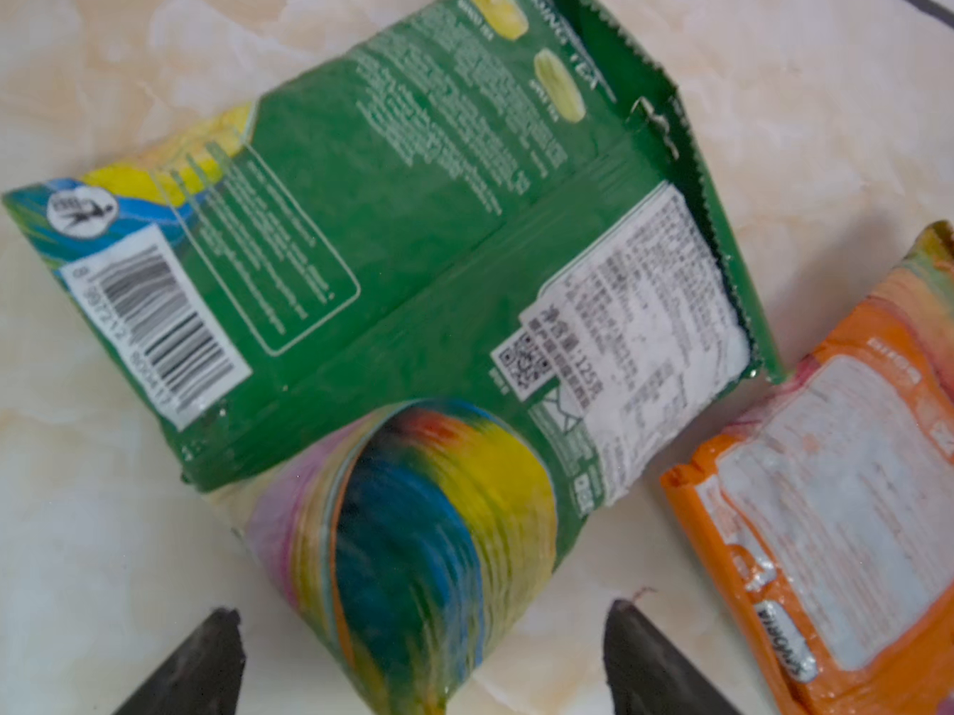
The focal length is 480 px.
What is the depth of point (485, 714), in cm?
12.6
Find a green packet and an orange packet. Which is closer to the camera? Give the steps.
Green packet: at (413, 292), depth ≈ 9.7 cm
Orange packet: at (881, 511), depth ≈ 12.7 cm
Comparison: 9.7 < 12.7
Answer: green packet
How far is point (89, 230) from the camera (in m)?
0.09
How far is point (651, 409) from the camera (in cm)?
11.5
